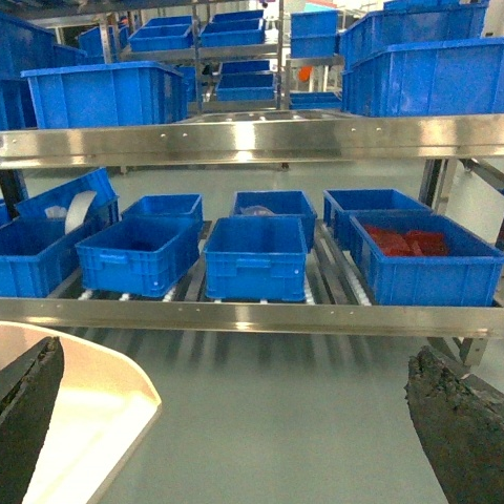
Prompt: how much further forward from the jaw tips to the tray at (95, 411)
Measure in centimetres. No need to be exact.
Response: 11 cm

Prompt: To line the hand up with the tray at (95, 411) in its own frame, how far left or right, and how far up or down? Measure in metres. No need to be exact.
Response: left by 0.08 m, down by 0.15 m

